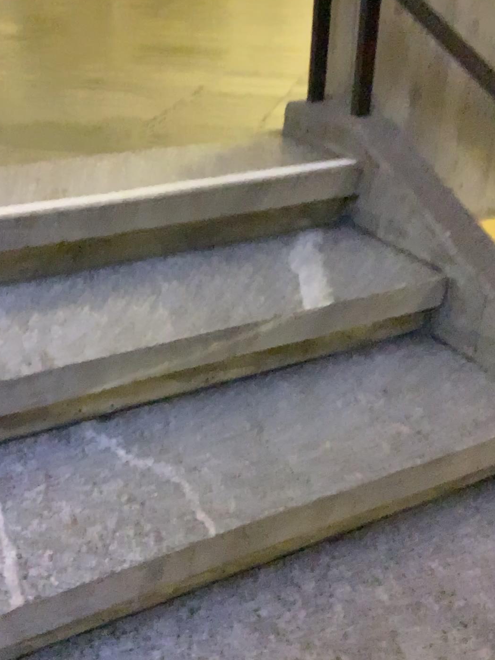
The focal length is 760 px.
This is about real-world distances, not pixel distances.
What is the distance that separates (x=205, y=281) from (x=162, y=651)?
0.72 m

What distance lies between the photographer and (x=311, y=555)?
51.1 inches

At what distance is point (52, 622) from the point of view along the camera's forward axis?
1.06m

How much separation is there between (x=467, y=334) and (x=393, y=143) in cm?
50

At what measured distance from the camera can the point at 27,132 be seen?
6.58ft

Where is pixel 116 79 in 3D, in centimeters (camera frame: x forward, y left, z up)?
(275, 48, 91)

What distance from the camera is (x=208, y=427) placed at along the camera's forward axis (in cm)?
136

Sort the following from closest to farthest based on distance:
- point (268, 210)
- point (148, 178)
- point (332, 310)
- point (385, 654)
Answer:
point (385, 654) < point (332, 310) < point (148, 178) < point (268, 210)

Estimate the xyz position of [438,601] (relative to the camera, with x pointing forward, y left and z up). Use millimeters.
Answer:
(1223, -303, -430)

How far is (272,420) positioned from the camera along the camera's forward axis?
4.56 feet

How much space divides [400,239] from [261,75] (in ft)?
4.46

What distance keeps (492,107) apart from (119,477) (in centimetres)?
115

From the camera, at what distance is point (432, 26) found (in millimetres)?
1806

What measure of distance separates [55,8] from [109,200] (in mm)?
3693

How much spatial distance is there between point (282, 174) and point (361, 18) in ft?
2.01

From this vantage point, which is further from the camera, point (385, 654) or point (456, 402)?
point (456, 402)

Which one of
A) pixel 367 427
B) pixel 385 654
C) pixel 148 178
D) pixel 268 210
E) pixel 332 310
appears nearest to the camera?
pixel 385 654

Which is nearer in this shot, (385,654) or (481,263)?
(385,654)

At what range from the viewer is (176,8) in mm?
4675

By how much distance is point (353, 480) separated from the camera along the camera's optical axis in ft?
4.14

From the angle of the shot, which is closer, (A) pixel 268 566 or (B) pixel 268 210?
(A) pixel 268 566

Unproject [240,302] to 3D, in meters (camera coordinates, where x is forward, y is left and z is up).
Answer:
(1.47, 0.01, 0.05)

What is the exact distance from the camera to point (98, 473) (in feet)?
4.05
